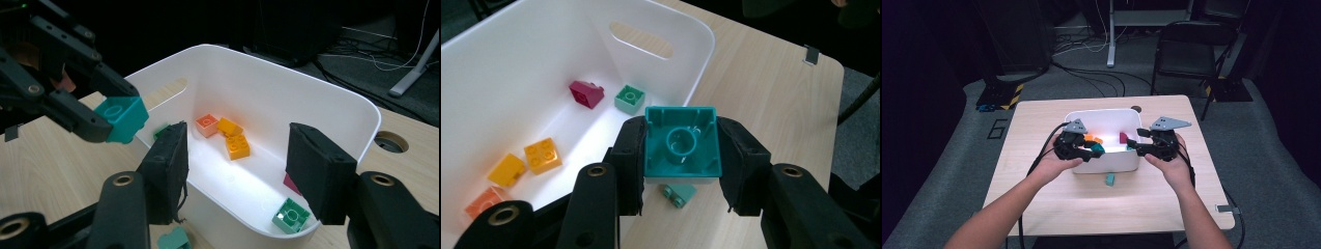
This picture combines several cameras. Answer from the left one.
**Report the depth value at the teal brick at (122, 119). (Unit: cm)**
~15.4cm

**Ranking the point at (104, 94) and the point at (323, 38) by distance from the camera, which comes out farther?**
The point at (323, 38)

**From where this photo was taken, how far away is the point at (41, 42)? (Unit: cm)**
~16.1cm

